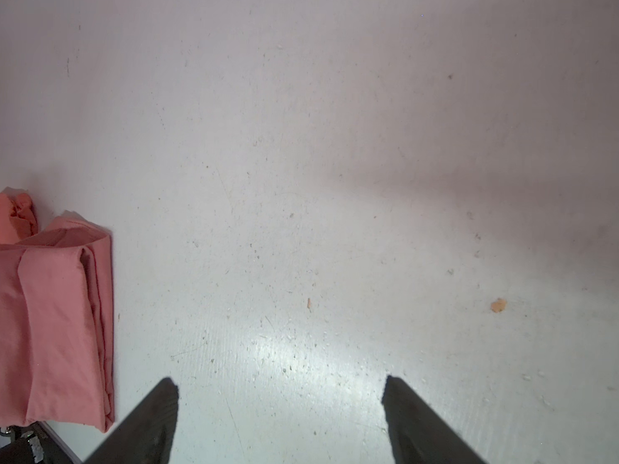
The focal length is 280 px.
what's the real distance the surface at (439, 346) to the surface at (460, 121)
Answer in m. Answer: 0.120 m
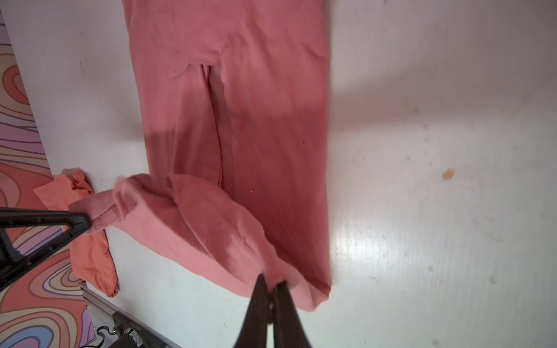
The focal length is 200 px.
what's the real distance the surface at (50, 50) to the surface at (431, 140)
Answer in m. Answer: 0.617 m
